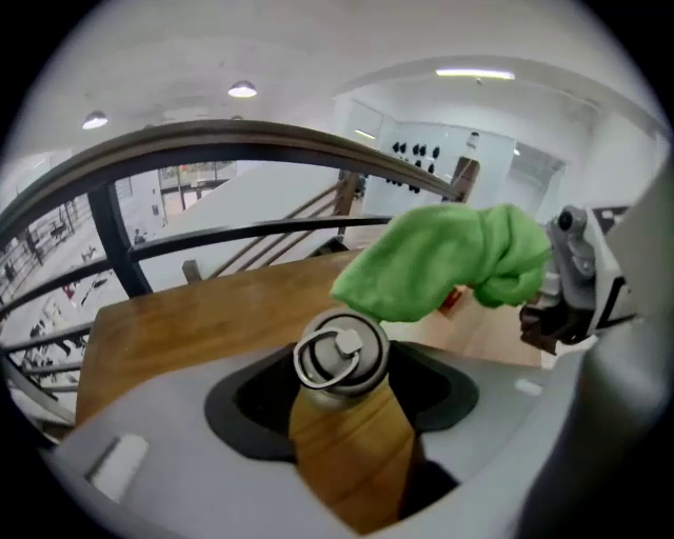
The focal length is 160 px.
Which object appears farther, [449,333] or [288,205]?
[288,205]

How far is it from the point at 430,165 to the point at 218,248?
376.9cm

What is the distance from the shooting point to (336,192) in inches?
78.15

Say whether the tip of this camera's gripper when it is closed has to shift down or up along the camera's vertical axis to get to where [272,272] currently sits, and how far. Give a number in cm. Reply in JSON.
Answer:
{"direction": "up", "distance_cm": 4.5}

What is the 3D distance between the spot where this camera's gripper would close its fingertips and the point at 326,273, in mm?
253

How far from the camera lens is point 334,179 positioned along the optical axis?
1.913m

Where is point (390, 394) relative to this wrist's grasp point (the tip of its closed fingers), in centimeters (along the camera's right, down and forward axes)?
(5.9, 11.3, 6.2)

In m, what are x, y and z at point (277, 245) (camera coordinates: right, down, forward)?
(-0.762, -0.277, 1.855)

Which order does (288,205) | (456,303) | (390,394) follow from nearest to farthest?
(390,394) → (456,303) → (288,205)

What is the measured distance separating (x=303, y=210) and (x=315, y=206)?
0.554 feet

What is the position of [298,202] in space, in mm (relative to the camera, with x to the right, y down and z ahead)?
(-493, -789, 1787)

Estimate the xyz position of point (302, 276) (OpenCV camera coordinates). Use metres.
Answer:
(-0.079, 0.017, 0.331)

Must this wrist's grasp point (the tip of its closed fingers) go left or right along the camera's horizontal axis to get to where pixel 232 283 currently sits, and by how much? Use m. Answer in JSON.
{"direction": "left", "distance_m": 0.218}

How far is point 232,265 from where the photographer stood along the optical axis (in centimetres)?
164.5

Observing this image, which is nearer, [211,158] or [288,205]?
[211,158]

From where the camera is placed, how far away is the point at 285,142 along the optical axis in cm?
26.6

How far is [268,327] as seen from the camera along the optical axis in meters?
0.221

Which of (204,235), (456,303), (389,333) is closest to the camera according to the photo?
(389,333)

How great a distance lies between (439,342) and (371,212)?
392.2cm

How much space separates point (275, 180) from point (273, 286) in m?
1.681

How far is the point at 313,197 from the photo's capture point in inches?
73.01

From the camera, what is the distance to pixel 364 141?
9.462 feet

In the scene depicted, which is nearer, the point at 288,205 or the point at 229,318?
the point at 229,318

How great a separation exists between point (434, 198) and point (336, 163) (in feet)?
10.717

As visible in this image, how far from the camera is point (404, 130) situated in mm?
2656

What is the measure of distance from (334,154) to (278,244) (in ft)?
5.562

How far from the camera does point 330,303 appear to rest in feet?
0.933
